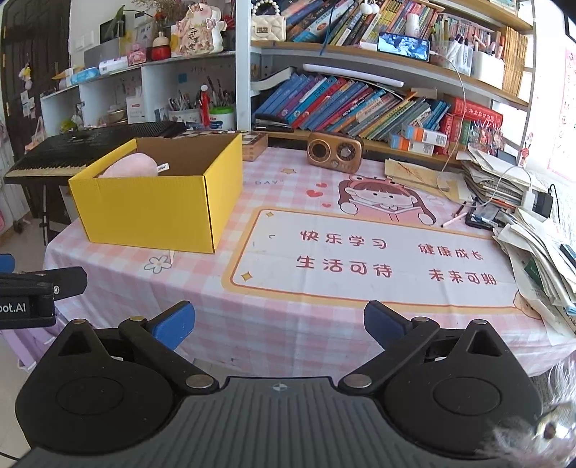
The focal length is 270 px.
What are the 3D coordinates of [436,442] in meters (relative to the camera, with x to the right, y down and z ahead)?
(0.030, 0.038, 0.033)

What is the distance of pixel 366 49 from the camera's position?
0.59 metres

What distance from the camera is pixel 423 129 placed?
67.5cm

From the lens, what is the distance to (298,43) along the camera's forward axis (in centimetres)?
60.5

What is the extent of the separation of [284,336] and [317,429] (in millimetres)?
288

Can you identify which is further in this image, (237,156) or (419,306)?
(237,156)

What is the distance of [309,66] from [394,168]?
38.4 cm

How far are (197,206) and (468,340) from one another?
31.5 cm

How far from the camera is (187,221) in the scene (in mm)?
339

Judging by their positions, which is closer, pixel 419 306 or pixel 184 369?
pixel 184 369

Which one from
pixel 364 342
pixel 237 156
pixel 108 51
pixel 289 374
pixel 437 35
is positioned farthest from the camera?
pixel 108 51

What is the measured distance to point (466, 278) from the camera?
13.27 inches

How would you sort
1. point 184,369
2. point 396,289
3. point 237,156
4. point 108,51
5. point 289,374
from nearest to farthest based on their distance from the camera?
point 184,369 → point 396,289 → point 289,374 → point 237,156 → point 108,51

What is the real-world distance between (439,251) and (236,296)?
332 millimetres

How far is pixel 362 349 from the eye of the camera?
30.5 centimetres

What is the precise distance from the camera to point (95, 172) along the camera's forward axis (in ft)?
1.22

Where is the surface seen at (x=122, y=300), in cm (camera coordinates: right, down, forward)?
(-24.7, 9.7, 36.8)

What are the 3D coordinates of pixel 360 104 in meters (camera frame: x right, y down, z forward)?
(0.255, -0.420, 0.734)

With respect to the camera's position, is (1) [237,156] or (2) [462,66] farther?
(2) [462,66]

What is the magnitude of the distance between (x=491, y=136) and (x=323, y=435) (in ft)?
3.19

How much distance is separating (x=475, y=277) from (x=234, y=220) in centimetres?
41.0

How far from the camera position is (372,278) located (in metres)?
0.34

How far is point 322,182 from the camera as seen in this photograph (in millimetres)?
579
